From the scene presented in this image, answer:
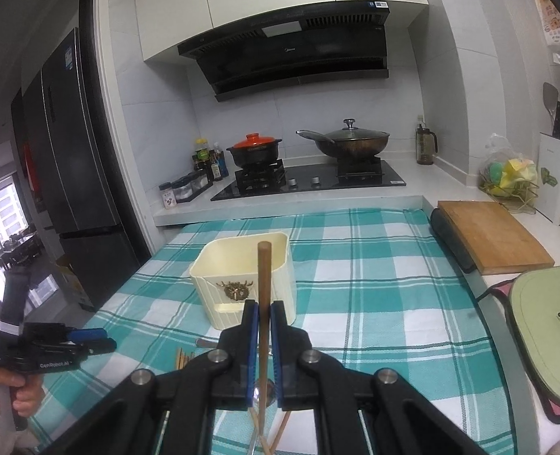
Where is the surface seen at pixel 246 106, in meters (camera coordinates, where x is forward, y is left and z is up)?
(1.218, 0.168, 0.653)

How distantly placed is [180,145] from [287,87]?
0.62m

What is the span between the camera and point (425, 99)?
94.4cm

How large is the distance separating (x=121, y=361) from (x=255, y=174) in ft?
2.87

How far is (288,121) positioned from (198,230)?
0.76m

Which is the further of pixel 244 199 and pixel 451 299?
pixel 244 199

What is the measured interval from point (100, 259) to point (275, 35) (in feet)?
4.65

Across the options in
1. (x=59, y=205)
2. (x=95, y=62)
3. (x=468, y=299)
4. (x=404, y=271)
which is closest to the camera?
(x=468, y=299)

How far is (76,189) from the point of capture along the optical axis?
92.2 cm

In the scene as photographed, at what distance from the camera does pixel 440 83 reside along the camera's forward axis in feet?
2.40

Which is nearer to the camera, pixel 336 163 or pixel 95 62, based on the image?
pixel 95 62

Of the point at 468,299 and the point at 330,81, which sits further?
the point at 330,81

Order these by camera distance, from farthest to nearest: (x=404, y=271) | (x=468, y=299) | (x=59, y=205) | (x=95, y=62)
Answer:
(x=59, y=205), (x=95, y=62), (x=404, y=271), (x=468, y=299)

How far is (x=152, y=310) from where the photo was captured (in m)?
0.48

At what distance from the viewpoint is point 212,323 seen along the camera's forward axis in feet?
1.35

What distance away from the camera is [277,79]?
3.403 ft

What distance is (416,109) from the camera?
1020mm

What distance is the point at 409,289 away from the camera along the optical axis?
1.363ft

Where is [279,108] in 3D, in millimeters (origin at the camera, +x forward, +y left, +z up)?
(1191, -6, 619)

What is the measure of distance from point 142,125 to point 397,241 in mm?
1031

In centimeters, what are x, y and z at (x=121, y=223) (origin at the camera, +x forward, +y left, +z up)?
(91.5, 68.1, 2.7)

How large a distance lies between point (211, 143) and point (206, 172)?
0.25 meters

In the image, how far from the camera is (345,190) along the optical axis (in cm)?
81.1
